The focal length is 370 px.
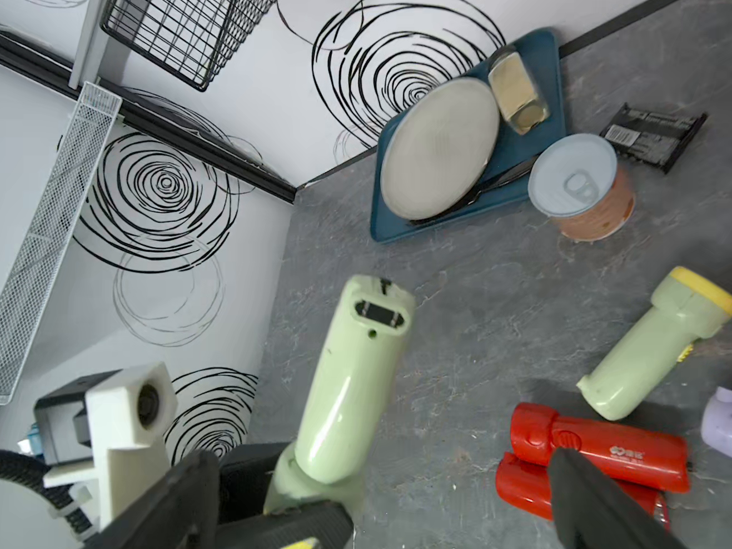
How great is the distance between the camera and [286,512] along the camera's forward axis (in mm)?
167

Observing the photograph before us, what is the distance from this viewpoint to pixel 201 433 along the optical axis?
0.75 metres

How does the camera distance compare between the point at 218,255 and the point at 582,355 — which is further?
the point at 218,255

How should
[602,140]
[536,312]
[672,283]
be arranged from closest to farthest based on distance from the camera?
1. [672,283]
2. [602,140]
3. [536,312]

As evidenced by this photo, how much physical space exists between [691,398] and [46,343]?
822 mm

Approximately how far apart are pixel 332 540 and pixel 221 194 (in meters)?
0.77

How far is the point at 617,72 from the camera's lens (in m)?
0.37

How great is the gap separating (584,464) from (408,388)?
0.40m

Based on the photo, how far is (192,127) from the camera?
0.77m

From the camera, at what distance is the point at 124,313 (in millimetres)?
687

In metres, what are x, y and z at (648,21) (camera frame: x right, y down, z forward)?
(0.295, -0.246, 0.361)

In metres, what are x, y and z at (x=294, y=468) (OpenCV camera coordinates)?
(-0.032, 0.083, 0.178)

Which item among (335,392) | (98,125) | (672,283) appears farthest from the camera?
(98,125)

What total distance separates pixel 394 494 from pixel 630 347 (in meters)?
0.30

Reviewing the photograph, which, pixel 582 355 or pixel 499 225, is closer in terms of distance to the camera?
pixel 582 355

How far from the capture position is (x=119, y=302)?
684mm

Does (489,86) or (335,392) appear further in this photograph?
(489,86)

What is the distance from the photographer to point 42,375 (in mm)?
613

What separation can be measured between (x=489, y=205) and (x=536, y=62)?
17.6 cm

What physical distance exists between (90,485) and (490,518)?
32.9cm

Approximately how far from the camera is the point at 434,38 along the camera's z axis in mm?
490

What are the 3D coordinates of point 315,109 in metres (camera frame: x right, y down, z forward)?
(-0.089, -0.281, 0.671)

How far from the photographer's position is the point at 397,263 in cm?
55.0
